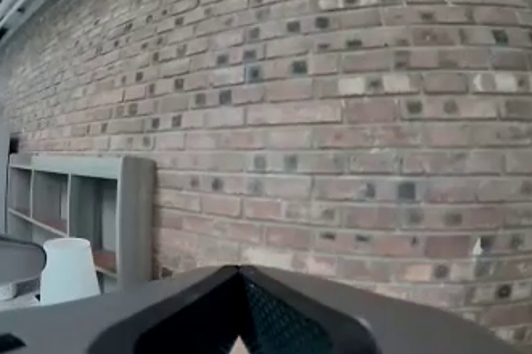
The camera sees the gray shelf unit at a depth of 776 millimetres.
